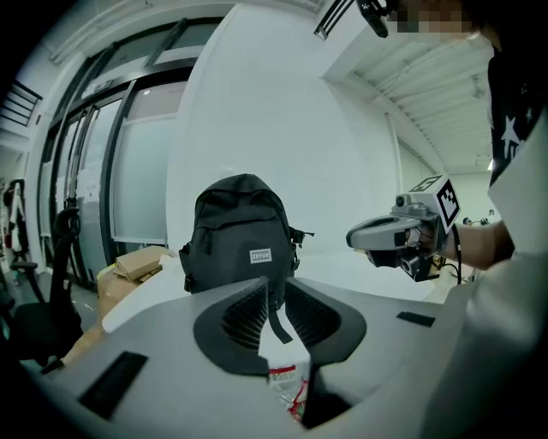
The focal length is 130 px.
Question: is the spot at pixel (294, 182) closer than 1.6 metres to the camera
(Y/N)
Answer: Y.

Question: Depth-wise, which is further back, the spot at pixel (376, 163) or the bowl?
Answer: No bowl visible.

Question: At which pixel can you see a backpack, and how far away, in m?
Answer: (244, 232), 0.323 metres

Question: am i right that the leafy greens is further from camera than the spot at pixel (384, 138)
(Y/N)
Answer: Not in frame.

